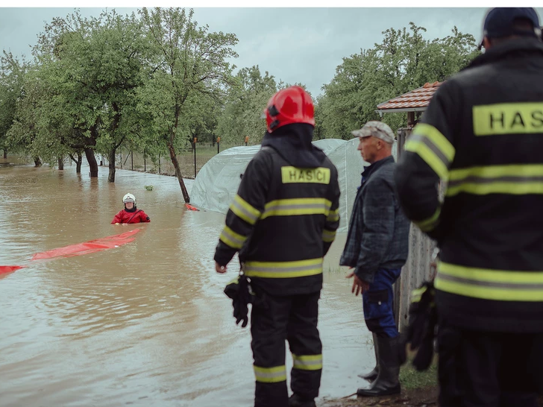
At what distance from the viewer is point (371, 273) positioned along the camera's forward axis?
4.02m

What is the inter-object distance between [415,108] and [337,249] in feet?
9.96

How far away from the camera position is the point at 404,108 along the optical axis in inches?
430

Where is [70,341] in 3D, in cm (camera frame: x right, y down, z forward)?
(-204, 140, 591)

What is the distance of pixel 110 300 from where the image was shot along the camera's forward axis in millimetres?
7603

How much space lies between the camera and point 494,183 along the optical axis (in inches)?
89.5

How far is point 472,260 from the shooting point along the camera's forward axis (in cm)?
231

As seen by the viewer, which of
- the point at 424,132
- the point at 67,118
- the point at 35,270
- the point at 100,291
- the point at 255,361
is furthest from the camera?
the point at 67,118

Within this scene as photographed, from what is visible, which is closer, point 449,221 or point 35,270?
point 449,221

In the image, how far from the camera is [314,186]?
369 centimetres

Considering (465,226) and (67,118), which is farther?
(67,118)

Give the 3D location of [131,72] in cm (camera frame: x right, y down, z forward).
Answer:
(-706, -661, 2936)

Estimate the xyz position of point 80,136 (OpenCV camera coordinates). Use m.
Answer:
(-10.79, -3.81, 32.74)

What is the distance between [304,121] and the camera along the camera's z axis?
3.73 meters

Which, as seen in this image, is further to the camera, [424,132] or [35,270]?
[35,270]

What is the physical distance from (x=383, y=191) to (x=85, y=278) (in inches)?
247

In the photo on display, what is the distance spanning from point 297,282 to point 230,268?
20.9ft

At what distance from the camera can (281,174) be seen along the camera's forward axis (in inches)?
140

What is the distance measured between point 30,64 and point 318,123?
2206 cm

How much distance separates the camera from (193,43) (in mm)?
19761

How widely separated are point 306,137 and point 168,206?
1630 cm

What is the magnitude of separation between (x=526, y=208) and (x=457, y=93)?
1.69ft

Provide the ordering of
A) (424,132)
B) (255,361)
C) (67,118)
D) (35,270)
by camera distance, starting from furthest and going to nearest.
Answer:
(67,118)
(35,270)
(255,361)
(424,132)
